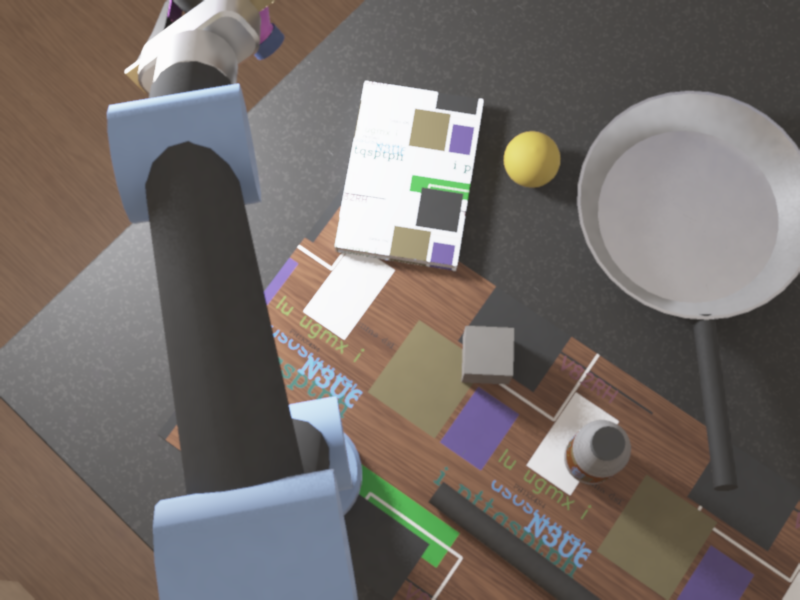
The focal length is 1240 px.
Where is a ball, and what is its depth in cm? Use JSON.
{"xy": [532, 159], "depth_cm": 123.8}
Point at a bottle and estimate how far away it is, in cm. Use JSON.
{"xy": [597, 452], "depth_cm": 111.1}
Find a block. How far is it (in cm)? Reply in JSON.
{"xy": [487, 355], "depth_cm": 119.6}
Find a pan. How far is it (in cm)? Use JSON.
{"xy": [695, 222], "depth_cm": 127.6}
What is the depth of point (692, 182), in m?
1.286
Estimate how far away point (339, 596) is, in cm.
55.5
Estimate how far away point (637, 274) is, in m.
1.262
